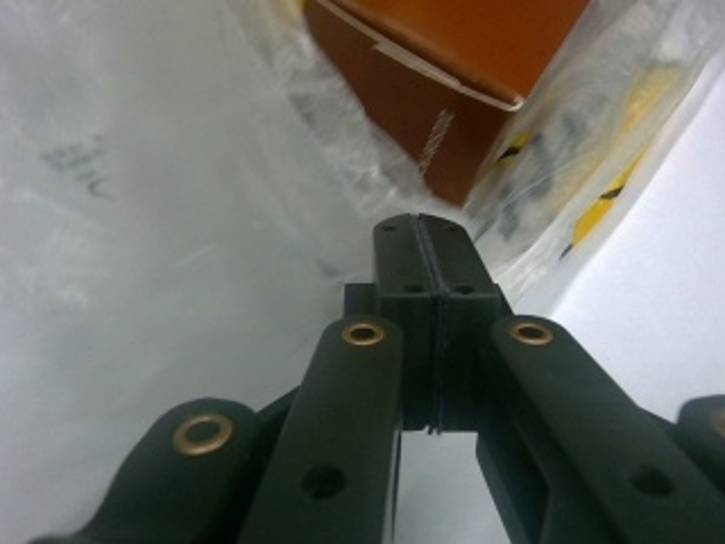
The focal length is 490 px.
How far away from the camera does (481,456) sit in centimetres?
8.1

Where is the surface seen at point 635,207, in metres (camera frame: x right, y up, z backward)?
(0.095, 0.023, -0.166)

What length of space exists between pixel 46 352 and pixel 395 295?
0.077 m

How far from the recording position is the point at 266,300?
11.8cm

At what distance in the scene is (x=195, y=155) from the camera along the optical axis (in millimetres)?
135

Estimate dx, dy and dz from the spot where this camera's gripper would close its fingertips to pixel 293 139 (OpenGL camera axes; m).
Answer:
(-0.035, 0.045, -0.030)

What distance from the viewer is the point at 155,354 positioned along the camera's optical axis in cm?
10.6

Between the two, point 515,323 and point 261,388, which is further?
point 261,388

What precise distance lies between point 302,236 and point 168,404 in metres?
0.052

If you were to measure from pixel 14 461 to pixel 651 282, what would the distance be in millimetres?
170

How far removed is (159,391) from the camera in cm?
10.5

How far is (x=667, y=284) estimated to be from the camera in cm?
15.2

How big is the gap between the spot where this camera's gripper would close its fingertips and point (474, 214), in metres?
0.043

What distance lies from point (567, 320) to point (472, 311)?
0.068 m

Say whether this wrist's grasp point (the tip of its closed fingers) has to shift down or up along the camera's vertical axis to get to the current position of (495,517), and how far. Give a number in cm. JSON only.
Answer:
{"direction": "down", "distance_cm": 4.8}

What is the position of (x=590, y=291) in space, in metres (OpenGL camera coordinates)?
(0.068, -0.006, -0.144)

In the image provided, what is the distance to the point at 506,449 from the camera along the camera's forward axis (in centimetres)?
7.0

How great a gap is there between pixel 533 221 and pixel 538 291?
0.085ft

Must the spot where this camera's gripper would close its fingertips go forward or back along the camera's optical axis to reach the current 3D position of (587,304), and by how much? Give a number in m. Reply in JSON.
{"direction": "forward", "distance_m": 0.029}

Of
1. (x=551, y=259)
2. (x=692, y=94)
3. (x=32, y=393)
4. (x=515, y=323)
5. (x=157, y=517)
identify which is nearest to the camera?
(x=157, y=517)

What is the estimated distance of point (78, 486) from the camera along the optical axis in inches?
3.72

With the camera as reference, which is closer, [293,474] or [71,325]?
[293,474]

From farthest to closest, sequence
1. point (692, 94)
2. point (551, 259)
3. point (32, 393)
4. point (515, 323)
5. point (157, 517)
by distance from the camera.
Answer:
point (692, 94) > point (551, 259) > point (32, 393) > point (515, 323) > point (157, 517)

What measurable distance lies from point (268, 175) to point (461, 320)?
0.258ft

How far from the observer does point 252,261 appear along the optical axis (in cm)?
12.3

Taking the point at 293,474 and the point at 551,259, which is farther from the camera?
the point at 551,259

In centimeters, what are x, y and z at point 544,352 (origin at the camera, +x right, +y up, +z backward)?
(2.6, -1.2, -7.0)
